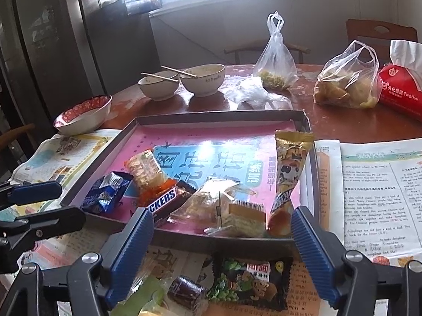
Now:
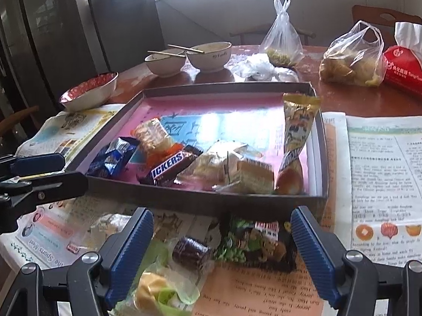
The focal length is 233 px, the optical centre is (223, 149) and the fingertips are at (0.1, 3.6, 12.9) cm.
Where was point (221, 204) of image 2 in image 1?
[214, 243]
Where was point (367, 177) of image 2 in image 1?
[361, 209]
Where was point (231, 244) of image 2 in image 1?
[223, 286]
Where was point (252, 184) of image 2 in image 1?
[243, 227]
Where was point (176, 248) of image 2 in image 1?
[171, 288]
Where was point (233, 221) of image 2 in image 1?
[226, 263]
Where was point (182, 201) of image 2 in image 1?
[176, 240]
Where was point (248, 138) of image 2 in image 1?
[240, 172]
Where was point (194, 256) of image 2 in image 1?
[188, 297]
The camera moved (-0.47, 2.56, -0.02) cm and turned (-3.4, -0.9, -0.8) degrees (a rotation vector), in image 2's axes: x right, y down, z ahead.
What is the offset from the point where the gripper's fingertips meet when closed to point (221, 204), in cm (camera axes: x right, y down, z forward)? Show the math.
In image 1: (214, 243)
Lens distortion: too large to triangulate
Depth ≈ 19.9 cm
Right of the camera = (x - centre x) * depth / focal length = (221 - 223) * 19.9 / 233 = -0.2 cm
Down from the camera = (y - centre y) * depth / focal length = (204 - 149) * 19.9 / 233 = 4.7 cm
From the fingertips = (right, down, depth) - fingertips = (-0.2, 4.7, 19.9) - (0.1, 3.6, 12.9) = (-0.3, 1.1, 7.0) cm
Between the fingers? no
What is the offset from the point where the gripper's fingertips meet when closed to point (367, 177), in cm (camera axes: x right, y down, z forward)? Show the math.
In image 1: (361, 209)
Lens distortion: too large to triangulate
Depth ≈ 22.4 cm
Right of the camera ≈ 16.2 cm
Down from the camera ≈ 3.1 cm
From the fingertips = (right, down, depth) - fingertips = (16.2, 3.1, 22.4) - (0.1, 3.6, 12.9) = (16.1, -0.5, 9.5) cm
Between the fingers? no
